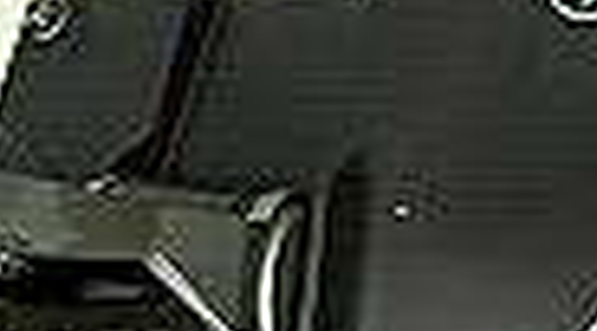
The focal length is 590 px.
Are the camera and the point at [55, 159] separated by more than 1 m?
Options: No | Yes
No

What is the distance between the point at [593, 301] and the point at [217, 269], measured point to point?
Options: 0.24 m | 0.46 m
0.24 m

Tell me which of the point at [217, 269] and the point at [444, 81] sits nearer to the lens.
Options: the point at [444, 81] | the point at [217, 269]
the point at [217, 269]

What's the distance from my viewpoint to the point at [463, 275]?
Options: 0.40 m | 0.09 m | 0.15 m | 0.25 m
0.40 m

